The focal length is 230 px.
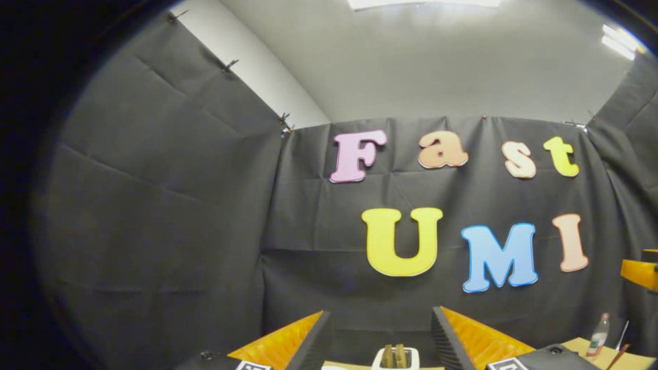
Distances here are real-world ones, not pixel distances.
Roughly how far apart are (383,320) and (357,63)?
104.82 inches

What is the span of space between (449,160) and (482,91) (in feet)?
5.795

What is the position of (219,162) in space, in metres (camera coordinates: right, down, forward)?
(-0.521, -0.136, 0.973)

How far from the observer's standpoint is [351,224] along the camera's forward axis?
39.35 inches

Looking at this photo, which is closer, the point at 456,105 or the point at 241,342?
the point at 241,342

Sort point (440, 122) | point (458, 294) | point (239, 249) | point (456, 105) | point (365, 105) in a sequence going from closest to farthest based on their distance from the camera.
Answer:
point (458, 294) < point (239, 249) < point (440, 122) < point (456, 105) < point (365, 105)

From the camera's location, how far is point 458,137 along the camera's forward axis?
1.007 metres

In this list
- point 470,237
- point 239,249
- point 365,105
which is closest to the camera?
point 470,237

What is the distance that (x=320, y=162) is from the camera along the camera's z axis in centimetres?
127.2

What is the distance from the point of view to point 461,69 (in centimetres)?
174.8

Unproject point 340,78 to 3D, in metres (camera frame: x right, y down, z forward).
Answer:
(0.068, -1.512, 2.521)

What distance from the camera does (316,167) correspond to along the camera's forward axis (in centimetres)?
126.7

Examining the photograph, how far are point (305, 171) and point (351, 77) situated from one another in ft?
6.132

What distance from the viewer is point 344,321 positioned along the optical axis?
0.784m

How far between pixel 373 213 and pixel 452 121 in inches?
29.35

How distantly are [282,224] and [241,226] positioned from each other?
0.711ft

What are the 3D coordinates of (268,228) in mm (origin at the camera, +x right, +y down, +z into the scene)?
(-331, 256, 1163)

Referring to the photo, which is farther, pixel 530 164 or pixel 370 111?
pixel 370 111

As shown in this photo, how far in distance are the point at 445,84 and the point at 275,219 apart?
2303 millimetres

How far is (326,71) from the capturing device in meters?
2.450

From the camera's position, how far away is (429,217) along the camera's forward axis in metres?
0.862

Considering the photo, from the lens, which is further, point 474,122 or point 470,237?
point 474,122

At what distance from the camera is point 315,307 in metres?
0.861
